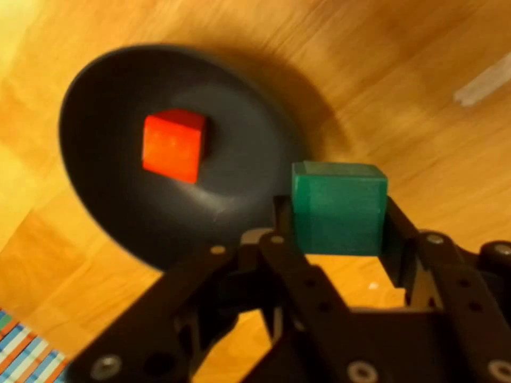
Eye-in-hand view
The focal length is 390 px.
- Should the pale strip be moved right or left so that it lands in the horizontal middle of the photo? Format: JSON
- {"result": "left"}
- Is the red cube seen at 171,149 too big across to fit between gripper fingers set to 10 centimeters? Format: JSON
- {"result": false}
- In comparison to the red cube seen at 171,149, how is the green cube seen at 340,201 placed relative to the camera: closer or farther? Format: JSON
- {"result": "closer"}
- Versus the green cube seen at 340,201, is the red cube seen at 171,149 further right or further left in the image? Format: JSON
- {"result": "left"}
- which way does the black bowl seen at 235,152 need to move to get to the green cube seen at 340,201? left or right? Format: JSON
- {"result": "right"}
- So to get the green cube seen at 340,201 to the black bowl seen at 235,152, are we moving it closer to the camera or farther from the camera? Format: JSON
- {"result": "farther"}
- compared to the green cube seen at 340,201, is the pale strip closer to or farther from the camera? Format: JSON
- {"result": "farther"}
